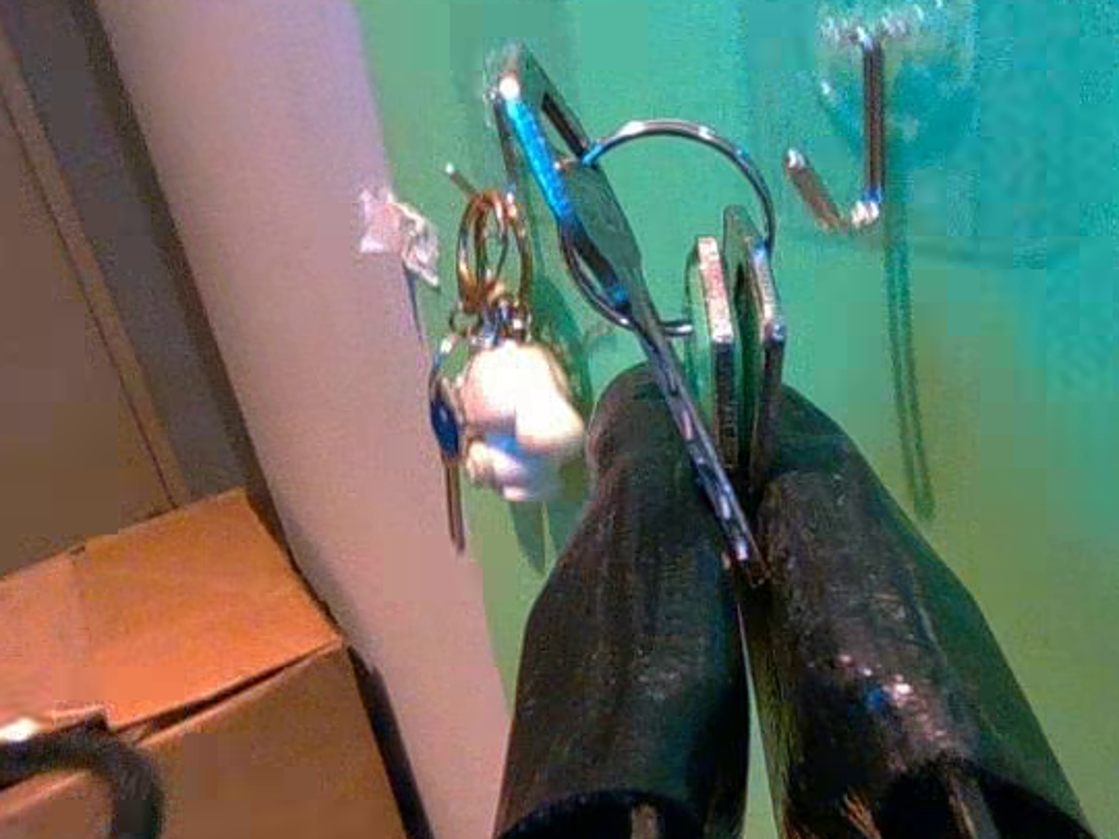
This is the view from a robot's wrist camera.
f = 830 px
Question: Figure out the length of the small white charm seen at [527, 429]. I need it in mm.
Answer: 40 millimeters.

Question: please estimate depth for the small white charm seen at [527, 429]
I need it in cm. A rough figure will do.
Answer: 20 centimeters.

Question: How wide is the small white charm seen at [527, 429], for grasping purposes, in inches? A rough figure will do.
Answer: 1 inch.

